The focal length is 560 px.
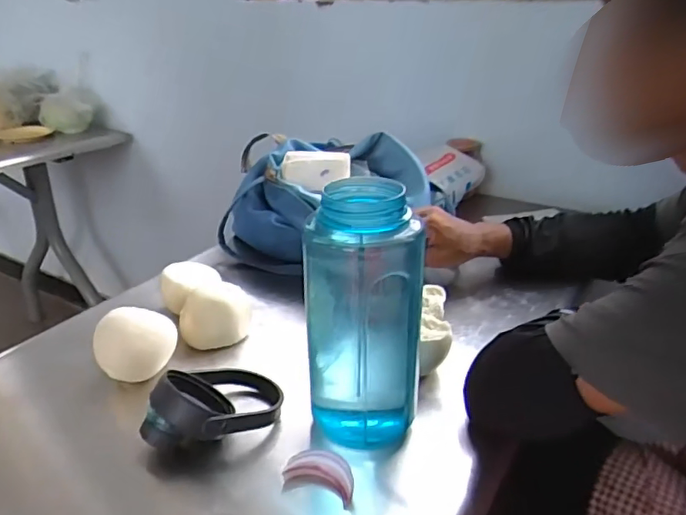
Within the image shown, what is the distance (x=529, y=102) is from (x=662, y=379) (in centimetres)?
55.3

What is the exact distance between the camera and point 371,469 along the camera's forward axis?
1.656 ft

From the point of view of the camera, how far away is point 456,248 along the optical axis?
78.5 centimetres

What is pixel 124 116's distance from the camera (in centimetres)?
171.1

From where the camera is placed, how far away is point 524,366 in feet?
1.622

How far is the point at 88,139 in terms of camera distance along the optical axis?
167.8cm

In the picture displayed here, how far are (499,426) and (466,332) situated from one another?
0.650 feet

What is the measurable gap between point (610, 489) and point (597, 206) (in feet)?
1.428

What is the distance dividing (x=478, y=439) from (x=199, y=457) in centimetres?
26.9

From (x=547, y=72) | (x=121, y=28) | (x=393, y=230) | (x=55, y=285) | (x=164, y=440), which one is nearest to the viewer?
(x=393, y=230)

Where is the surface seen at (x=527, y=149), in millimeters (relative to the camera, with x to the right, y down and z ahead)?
(345, -202, 1058)

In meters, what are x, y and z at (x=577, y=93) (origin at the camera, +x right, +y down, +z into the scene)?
(0.251, -0.175, 0.603)

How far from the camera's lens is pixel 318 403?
0.525 metres

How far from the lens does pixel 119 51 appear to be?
1.636 m

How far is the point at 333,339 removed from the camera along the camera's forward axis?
18.66 inches

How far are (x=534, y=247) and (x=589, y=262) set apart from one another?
7.6 centimetres

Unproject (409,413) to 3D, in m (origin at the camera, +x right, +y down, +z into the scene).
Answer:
(0.062, 0.143, 0.519)

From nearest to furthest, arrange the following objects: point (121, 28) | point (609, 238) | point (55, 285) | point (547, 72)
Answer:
1. point (609, 238)
2. point (547, 72)
3. point (121, 28)
4. point (55, 285)

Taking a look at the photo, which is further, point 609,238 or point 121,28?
point 121,28

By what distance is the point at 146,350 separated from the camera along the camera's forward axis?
59.1cm

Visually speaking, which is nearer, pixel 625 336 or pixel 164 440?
pixel 164 440

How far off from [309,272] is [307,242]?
26 mm
